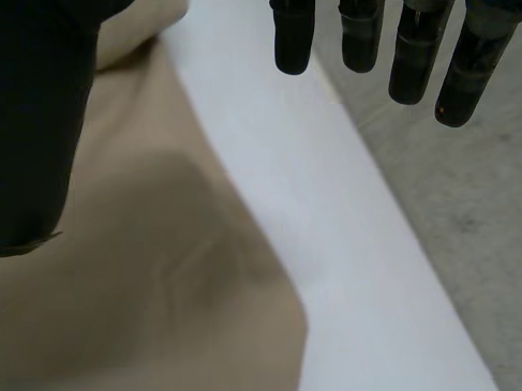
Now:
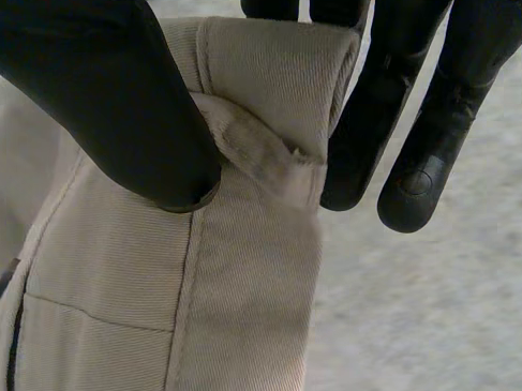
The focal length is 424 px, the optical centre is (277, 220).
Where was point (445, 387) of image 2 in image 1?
out of view
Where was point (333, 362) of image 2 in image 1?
[484, 184]
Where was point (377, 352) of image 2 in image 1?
out of view
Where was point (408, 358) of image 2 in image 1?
out of view
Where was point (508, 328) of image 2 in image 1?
out of view
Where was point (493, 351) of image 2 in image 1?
out of view
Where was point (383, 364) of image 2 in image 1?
out of view
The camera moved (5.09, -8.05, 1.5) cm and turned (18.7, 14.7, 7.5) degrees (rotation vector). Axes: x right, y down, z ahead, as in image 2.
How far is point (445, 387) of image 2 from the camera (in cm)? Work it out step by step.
Same point in image 1: out of view, so can't triangulate
Depth ≈ 52.5 cm
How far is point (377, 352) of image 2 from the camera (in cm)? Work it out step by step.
Same point in image 1: out of view, so can't triangulate
Depth ≈ 56.4 cm
